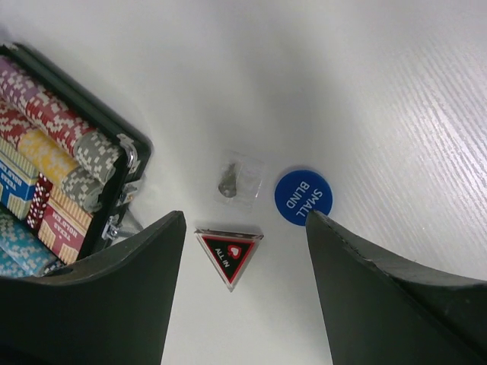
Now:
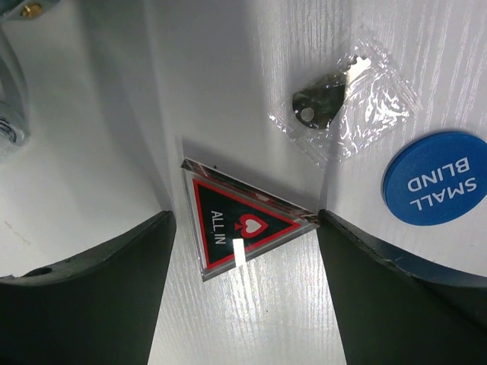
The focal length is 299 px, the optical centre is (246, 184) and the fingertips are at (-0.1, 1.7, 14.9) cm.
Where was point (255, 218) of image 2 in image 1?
[233, 246]
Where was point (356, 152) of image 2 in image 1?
[255, 199]
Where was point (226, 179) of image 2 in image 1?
[219, 232]
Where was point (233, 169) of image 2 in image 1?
[217, 227]
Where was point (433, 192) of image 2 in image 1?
[302, 204]
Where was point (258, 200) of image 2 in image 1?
[236, 237]
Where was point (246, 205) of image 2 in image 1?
[228, 241]
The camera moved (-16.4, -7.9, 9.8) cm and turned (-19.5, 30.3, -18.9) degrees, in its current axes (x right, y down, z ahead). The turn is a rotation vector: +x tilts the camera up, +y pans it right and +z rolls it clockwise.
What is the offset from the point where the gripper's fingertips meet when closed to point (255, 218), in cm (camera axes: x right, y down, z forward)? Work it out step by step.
Same point in image 1: (233, 246)
Lens distortion: small
Without the rotation = (233, 246) rotated by (19.5, -30.3, 18.9) degrees = (50, 105)
Parallax in x = 50 - 255 = -205 px
Pixels from centre = 50 - 246 = -196 px
Depth = (focal length * move right - pixels from centre * move ahead) / parallax = (299 * (-16.4) - (-196) * 9.8) / (-205) = (-4903.6 - (-1920.8)) / (-205) = -2982.8 / (-205) = 14.6 cm
Right of the camera = (x - centre x) * depth / focal length = (255 - 246) * 14.6 / 299 = 0.4 cm
Down from the camera = (y - centre y) * depth / focal length = (218 - 184) * 14.6 / 299 = 1.7 cm
Offset = (right, down, depth) - fingertips = (0.4, 1.7, 14.6) - (-0.1, 1.7, 14.9) = (0.5, 0.0, -0.3) cm
Between the fingers? yes
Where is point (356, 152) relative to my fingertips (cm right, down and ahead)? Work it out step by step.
Same point in image 1: (255, 199)
Lens distortion: small
Without the rotation = (255, 199) rotated by (19.5, -30.3, 18.9) degrees = (94, 61)
Parallax in x = 94 - 356 = -262 px
Pixels from centre = 94 - 246 = -152 px
Depth = (focal length * move right - pixels from centre * move ahead) / parallax = (299 * (-16.4) - (-152) * 9.8) / (-262) = (-4903.6 - (-1489.6)) / (-262) = -3414 / (-262) = 13.0 cm
Right of the camera = (x - centre x) * depth / focal length = (356 - 246) * 13.0 / 299 = 4.8 cm
Down from the camera = (y - centre y) * depth / focal length = (152 - 184) * 13.0 / 299 = -1.4 cm
Offset = (right, down, depth) - fingertips = (4.8, -1.4, 13.0) - (-0.1, 1.7, 14.9) = (4.9, -3.1, -1.9) cm
Between the fingers? no
